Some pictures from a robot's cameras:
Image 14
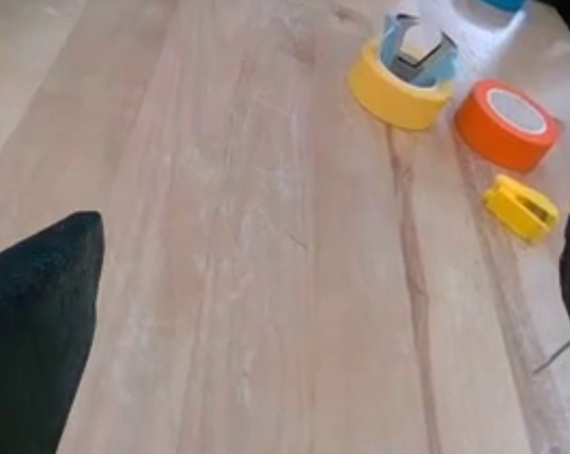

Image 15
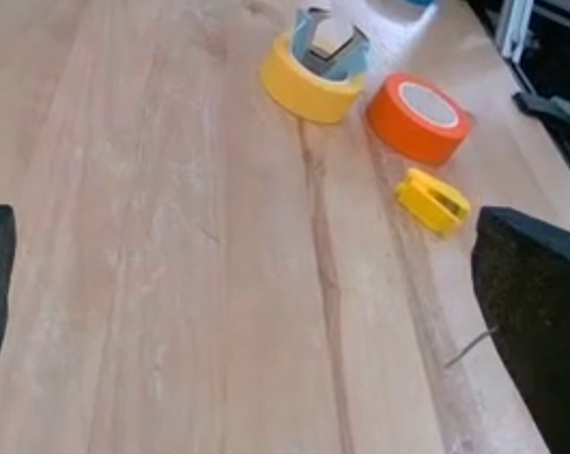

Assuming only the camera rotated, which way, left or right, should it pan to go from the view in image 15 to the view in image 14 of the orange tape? left
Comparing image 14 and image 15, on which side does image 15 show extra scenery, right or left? right
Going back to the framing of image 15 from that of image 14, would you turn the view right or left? right
